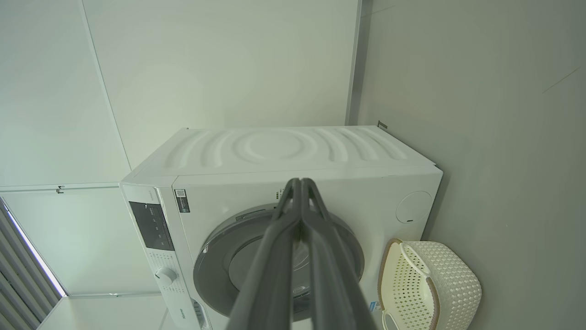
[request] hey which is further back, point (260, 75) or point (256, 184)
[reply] point (260, 75)
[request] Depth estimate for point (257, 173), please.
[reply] 58.0 cm
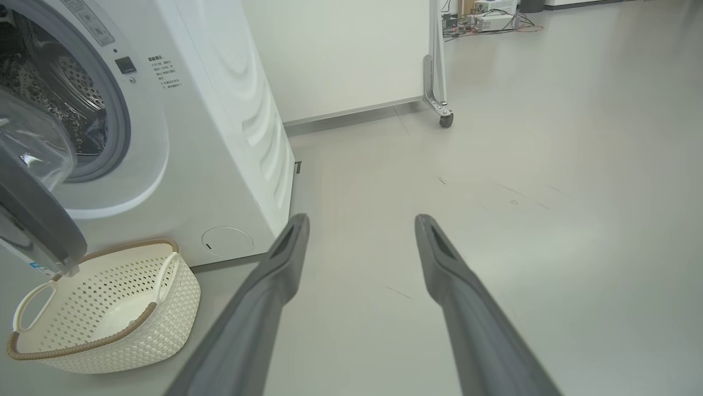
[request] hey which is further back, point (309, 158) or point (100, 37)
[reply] point (309, 158)
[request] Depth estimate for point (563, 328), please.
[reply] 45.3 cm
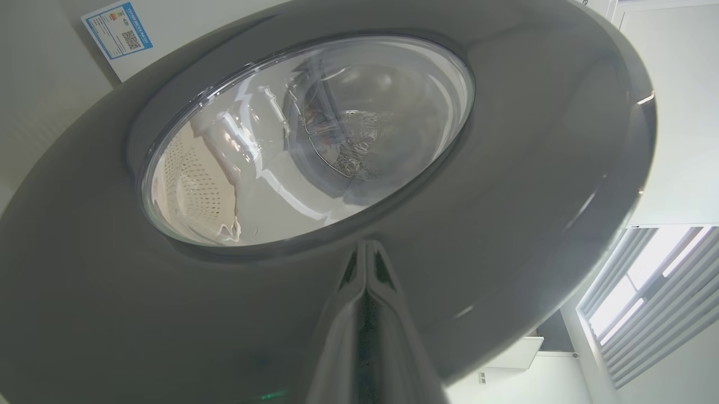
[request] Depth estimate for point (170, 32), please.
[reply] 38.9 cm
